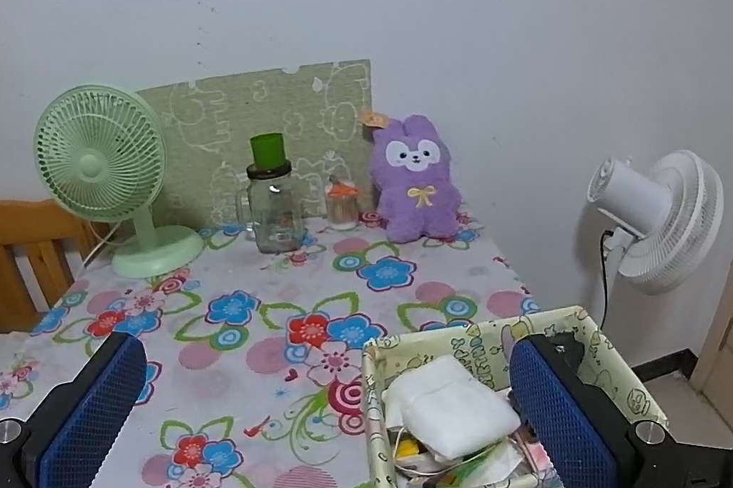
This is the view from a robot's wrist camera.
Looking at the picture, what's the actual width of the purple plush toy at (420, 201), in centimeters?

12.4 centimeters

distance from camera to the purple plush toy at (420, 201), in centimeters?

69.1 centimeters

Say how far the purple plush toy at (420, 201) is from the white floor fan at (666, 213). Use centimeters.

48.1 centimeters

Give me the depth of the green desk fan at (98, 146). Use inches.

22.1 inches

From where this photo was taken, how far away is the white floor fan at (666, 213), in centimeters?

63.7 centimeters

